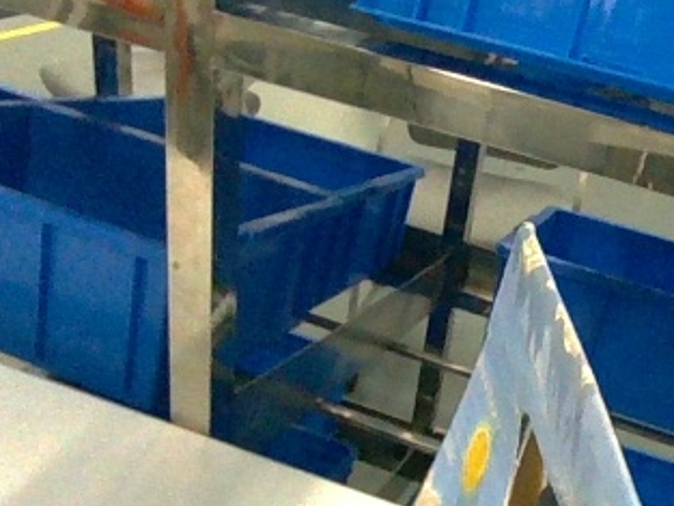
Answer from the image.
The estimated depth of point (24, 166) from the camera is 48.4 inches.
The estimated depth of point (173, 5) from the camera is 22.7 inches.
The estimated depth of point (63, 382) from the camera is 35.2 inches.
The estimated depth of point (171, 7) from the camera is 22.8 inches.
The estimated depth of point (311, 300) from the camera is 43.7 inches.
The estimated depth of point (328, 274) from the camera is 44.6 inches.
